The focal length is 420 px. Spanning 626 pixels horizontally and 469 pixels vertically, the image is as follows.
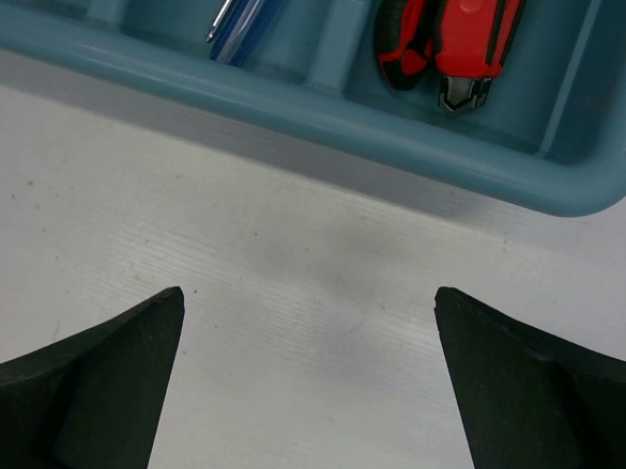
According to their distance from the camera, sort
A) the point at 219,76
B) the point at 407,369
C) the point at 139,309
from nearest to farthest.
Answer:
the point at 139,309 < the point at 219,76 < the point at 407,369

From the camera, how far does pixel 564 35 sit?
0.210 metres

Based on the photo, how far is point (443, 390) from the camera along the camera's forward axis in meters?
0.266

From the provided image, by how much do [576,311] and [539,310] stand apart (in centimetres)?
2.2

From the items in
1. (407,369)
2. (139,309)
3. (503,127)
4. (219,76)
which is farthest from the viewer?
(407,369)

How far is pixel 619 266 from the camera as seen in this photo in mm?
254

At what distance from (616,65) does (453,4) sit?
8.1 centimetres

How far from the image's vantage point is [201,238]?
271 millimetres

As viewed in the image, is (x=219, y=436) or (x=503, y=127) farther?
(x=219, y=436)

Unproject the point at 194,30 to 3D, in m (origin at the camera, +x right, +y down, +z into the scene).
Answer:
(-0.073, -0.125, 0.255)

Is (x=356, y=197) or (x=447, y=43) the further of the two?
(x=356, y=197)

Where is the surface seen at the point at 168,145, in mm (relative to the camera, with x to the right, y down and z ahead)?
(-93, -57, 269)

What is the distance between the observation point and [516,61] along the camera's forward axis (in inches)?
9.29

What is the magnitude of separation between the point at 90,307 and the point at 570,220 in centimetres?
31.3

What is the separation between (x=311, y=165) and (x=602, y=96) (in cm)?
15.2

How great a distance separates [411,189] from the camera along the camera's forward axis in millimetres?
261

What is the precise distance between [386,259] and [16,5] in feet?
0.737

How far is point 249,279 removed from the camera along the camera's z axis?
27.1cm

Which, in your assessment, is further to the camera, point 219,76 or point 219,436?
point 219,436

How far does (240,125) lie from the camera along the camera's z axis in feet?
0.871

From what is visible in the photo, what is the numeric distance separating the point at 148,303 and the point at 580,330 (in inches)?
10.05

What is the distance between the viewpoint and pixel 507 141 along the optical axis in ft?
0.802

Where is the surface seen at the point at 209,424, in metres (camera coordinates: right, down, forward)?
(-0.069, 0.127, 0.278)
